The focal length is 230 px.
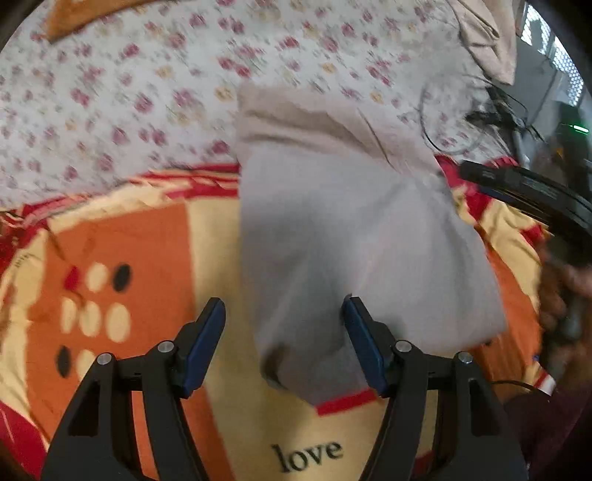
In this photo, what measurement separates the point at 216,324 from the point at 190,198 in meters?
0.216

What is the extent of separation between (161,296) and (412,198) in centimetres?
23.5

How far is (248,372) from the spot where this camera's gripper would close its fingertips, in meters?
0.079

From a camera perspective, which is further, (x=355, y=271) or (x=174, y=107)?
(x=174, y=107)

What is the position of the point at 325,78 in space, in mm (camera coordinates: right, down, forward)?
(63, -259, 289)

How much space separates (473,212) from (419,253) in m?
0.298

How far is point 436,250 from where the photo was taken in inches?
5.31

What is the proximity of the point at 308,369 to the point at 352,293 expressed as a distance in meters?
0.048

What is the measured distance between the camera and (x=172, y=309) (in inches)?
7.13

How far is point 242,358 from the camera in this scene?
165mm

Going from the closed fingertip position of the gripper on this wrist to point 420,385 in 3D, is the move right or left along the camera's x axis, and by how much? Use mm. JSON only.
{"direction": "right", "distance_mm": 42}

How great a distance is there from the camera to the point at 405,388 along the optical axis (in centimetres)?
5.1

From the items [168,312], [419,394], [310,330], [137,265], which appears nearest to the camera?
[419,394]

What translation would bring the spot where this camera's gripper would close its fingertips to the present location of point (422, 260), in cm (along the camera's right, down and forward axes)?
(9.1, -2.3, 0.0)

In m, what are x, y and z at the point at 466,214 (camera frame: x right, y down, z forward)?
(0.319, -0.049, 0.305)

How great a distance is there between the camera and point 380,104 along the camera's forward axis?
1.061 ft

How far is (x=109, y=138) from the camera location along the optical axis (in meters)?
0.233

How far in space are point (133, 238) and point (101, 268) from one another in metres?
0.054

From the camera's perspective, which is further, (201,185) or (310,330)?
(201,185)

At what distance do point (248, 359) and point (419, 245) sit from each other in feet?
0.509

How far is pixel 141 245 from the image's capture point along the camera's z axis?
0.717 ft

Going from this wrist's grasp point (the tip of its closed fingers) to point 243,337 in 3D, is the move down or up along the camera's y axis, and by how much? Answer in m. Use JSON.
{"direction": "down", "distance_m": 0.045}

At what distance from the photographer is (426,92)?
328mm

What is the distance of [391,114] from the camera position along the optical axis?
1.095 feet

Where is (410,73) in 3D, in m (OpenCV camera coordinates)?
(0.253, -0.341, 0.314)

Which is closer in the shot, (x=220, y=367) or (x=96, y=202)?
(x=220, y=367)

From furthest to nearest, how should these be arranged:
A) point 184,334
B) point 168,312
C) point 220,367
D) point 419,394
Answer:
point 168,312 > point 220,367 > point 184,334 > point 419,394
